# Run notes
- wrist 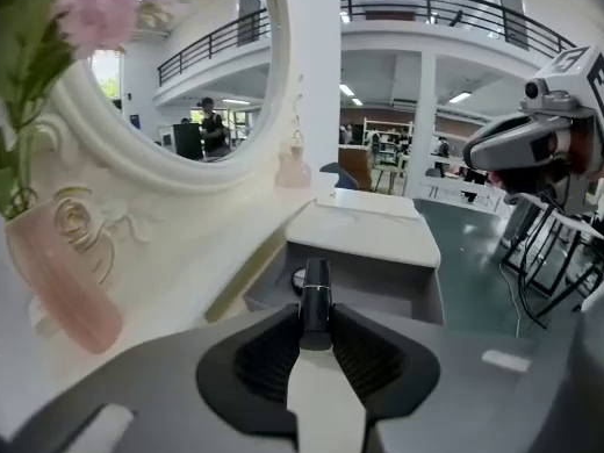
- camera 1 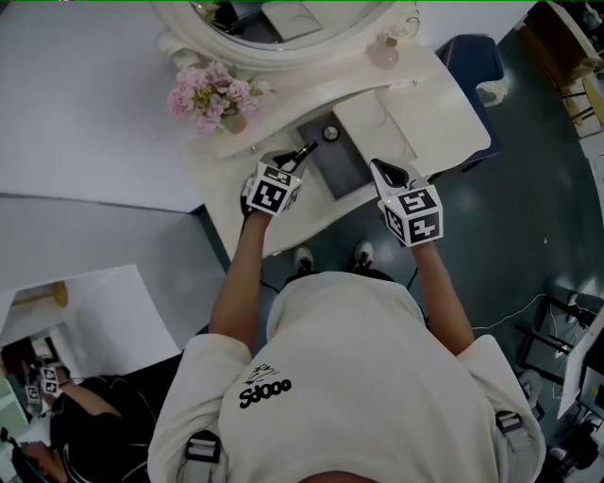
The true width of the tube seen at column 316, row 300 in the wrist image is 1.9 cm.
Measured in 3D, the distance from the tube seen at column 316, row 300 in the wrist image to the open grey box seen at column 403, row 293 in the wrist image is 21.7 cm.
